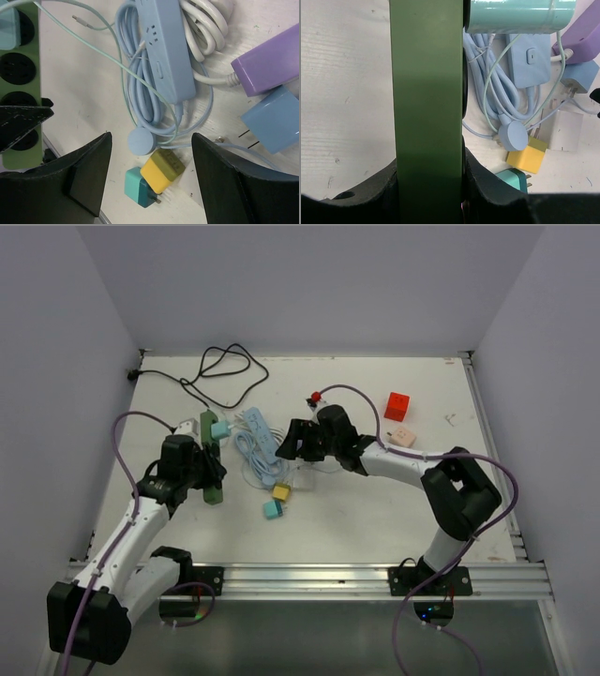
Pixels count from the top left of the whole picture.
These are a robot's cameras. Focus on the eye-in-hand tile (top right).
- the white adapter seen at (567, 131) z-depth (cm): 29
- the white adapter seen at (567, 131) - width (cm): 6
